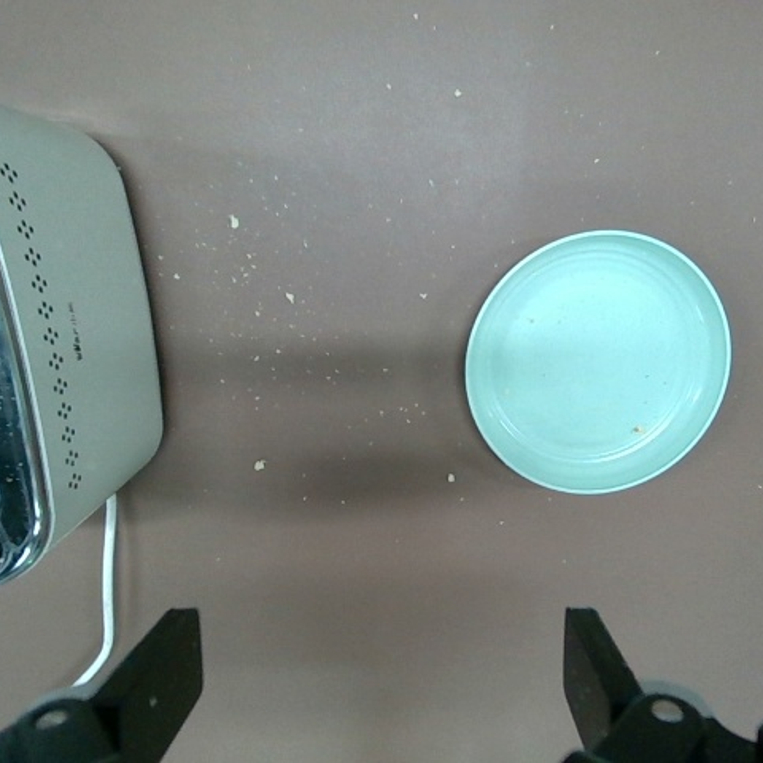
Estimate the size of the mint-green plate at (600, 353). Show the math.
True span ≈ 19.9 cm
Opposite edges: (501, 458), (695, 265)
Apparent span = √((695 - 501)² + (458 - 265)²) = 274 px
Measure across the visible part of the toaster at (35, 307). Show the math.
True span ≈ 24.0 cm
Opposite edges: (35, 118), (35, 561)
Apparent span = 561 - 118 = 443 px
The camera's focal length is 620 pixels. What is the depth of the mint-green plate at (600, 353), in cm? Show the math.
Distance = focal length · true span / apparent span = 620 · 19.9 / 274 = 45.0 cm
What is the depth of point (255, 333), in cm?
45.9
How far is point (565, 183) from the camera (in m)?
0.443
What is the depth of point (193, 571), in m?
0.505
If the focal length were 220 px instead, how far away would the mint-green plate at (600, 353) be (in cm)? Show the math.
Distance = focal length · true span / apparent span = 220 · 19.9 / 274 = 16.0 cm
